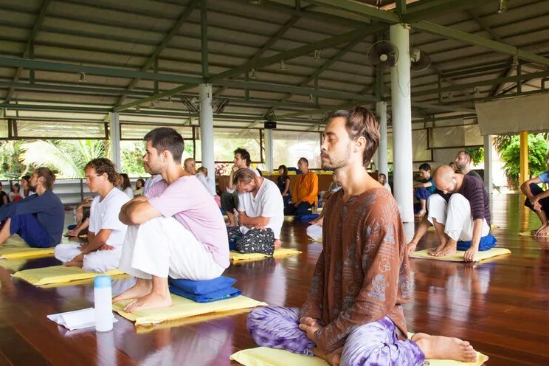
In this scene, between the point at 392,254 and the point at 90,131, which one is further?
the point at 90,131

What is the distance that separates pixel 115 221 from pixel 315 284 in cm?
226

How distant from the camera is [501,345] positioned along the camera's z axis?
212 cm

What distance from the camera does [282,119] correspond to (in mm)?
17961

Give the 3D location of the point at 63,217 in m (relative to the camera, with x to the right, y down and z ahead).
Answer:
(-1.99, 0.33, 5.38)

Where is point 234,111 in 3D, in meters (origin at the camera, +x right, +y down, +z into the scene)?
(-1.17, -2.13, 16.72)

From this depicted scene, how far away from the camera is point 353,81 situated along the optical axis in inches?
585

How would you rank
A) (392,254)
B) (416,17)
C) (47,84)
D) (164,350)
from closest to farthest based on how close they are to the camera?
(392,254) → (164,350) → (416,17) → (47,84)

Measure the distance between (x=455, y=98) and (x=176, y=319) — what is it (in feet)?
48.7

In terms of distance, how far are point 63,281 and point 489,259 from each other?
314 centimetres

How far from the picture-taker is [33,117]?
46.9 ft

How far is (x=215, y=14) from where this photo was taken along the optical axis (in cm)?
1083

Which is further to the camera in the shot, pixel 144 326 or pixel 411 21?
pixel 411 21

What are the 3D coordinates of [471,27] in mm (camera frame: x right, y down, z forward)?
(4288, -3381, 11928)

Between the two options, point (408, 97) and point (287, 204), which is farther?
point (287, 204)

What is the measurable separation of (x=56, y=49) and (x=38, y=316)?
8996 mm

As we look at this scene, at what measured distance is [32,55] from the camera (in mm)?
10543

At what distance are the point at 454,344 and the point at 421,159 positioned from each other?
17.6 metres

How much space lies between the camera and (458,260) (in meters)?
4.17

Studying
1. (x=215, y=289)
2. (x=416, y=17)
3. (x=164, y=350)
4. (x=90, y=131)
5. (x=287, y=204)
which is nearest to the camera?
(x=164, y=350)

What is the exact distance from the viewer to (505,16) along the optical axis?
11.3 metres

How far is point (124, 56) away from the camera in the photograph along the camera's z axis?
11.7 meters

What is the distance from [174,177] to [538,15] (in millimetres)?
10399
